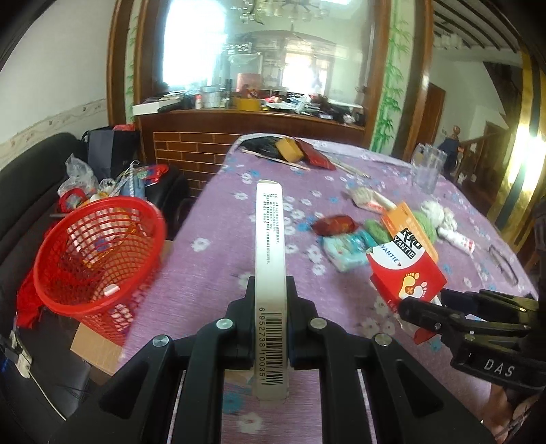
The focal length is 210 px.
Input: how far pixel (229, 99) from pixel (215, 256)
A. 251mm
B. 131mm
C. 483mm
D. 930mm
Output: D. 930mm
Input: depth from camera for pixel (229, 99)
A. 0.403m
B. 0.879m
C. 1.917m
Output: B. 0.879m
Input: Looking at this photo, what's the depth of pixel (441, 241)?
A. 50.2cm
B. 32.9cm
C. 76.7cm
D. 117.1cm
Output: B. 32.9cm
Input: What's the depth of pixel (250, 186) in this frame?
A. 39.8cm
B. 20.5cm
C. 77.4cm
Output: A. 39.8cm
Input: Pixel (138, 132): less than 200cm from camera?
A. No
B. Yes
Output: B. Yes
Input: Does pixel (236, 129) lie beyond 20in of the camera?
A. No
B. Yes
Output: B. Yes
